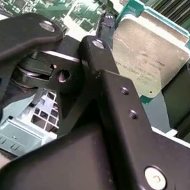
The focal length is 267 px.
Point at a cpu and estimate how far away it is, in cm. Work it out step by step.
Position in the image: (150, 51)
Endpoints: (116, 20), (176, 74)
Apparent size = √((176 − 116)² + (74 − 20)²) = 81 px
Physical size ≈ 4.6 cm
Depth = focal length × physical size ÷ apparent size = 267 × 4.6 ÷ 81 = 15.2 cm
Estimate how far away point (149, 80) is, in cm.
15.8
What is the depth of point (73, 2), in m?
0.304
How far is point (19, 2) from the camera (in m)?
0.305
